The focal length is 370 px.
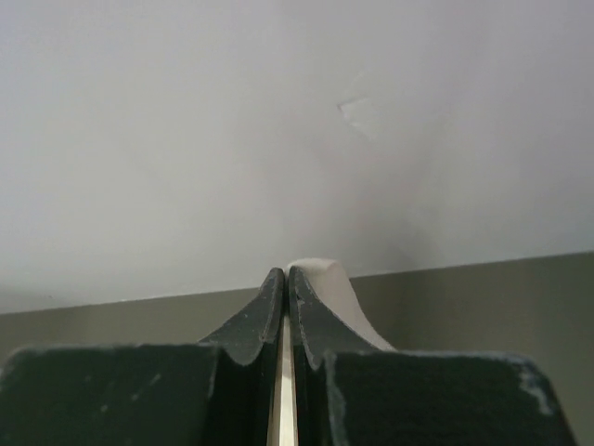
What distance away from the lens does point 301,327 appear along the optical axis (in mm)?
87

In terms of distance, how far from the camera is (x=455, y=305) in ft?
0.806

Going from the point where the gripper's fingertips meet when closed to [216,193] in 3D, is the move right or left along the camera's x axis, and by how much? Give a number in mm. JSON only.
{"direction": "left", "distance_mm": 43}

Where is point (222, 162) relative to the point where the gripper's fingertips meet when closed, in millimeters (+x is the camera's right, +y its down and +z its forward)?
(-34, -52, 34)

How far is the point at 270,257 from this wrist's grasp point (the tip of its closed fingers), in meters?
0.139

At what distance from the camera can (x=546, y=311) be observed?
0.220 meters

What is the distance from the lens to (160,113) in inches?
6.19

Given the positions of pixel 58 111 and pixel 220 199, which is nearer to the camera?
pixel 58 111

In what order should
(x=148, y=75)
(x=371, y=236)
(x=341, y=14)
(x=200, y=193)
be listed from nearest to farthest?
1. (x=341, y=14)
2. (x=148, y=75)
3. (x=200, y=193)
4. (x=371, y=236)

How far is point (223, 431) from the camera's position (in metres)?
0.033

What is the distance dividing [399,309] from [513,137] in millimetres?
147

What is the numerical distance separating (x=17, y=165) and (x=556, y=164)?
0.916 ft

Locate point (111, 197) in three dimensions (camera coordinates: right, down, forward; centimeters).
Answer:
(-11.4, -1.8, 22.3)

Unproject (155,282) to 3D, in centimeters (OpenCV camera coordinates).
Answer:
(-13.8, 5.4, 35.4)

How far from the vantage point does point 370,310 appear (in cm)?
27.2

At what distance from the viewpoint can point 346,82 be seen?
136 mm

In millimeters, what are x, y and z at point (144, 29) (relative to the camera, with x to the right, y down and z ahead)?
(-53, -69, 125)

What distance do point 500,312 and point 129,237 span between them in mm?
266

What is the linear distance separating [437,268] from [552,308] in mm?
72

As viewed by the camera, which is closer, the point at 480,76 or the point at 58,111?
the point at 480,76

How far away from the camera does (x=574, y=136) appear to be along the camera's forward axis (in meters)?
0.151

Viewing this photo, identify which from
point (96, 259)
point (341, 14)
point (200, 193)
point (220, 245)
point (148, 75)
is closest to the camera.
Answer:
point (341, 14)

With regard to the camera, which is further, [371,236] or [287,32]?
[371,236]

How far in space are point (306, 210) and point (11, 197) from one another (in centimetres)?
19.0

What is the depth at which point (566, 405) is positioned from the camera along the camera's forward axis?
0.197 meters

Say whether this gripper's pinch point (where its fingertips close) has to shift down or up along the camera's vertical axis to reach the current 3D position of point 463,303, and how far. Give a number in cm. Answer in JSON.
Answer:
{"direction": "down", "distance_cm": 3.2}

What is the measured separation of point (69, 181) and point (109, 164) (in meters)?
0.038
